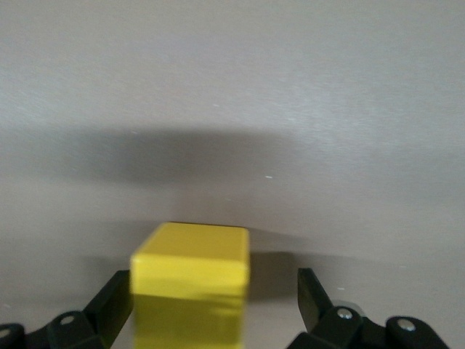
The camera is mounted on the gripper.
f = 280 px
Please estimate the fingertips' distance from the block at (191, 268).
48 mm
